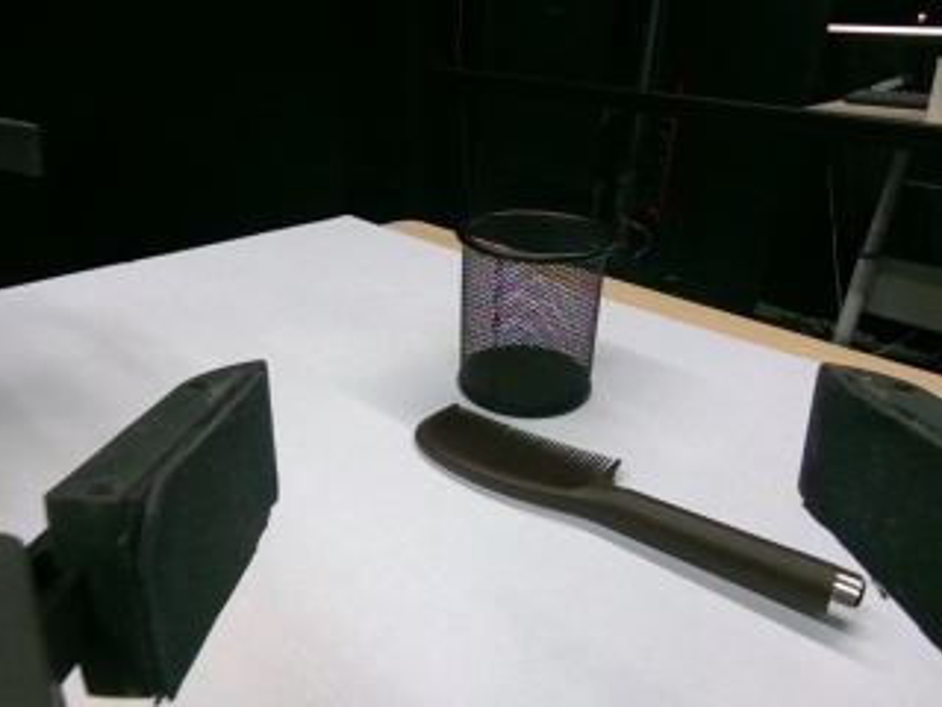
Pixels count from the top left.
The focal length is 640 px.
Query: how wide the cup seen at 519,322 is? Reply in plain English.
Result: The breadth of the cup seen at 519,322 is about 2.9 inches.
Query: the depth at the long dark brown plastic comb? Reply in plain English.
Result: Along the camera's viewing axis, the long dark brown plastic comb is 12.5 inches out.
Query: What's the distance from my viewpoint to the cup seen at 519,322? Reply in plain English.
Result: Seen from the camera, the cup seen at 519,322 lies at a depth of 13.4 inches.
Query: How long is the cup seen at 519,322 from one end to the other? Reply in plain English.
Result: The real-world length of the cup seen at 519,322 comes to approximately 4.9 inches.
